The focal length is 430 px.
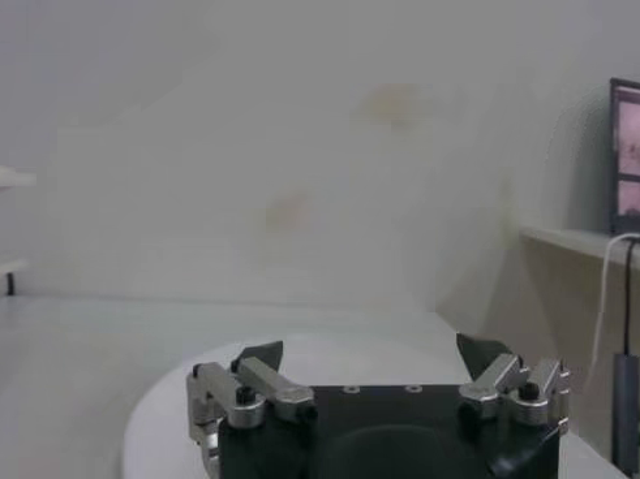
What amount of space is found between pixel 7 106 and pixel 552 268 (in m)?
0.875

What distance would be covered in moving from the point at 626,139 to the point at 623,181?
0.239ft

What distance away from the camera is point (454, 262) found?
717 mm

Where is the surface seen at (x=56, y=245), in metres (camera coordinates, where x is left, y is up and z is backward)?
(0.363, -0.008, -0.619)

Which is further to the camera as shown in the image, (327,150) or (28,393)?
(327,150)

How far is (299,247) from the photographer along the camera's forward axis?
0.672 meters

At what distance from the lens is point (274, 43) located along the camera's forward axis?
2.062ft

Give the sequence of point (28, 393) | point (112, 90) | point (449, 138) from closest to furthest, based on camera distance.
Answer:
point (28, 393)
point (112, 90)
point (449, 138)

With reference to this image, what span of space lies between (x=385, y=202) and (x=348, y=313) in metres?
0.185

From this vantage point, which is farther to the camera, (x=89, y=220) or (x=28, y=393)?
(x=89, y=220)

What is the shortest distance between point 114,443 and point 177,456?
0.059m

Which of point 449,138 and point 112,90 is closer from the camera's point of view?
point 112,90

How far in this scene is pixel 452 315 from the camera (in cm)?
72.9

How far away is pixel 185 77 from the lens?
24.34 inches

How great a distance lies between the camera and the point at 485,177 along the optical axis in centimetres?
70.6

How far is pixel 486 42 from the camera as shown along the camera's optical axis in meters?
0.676

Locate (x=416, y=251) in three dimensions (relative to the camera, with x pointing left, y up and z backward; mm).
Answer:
(-161, -21, -704)

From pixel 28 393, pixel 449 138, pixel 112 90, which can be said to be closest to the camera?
pixel 28 393

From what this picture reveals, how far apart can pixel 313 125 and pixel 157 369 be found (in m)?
0.398

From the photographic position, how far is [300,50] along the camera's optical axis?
635 mm

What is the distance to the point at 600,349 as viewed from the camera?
0.781 metres

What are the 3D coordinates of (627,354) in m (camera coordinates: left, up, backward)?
(-0.352, -0.132, -0.459)

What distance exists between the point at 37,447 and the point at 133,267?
1.113ft
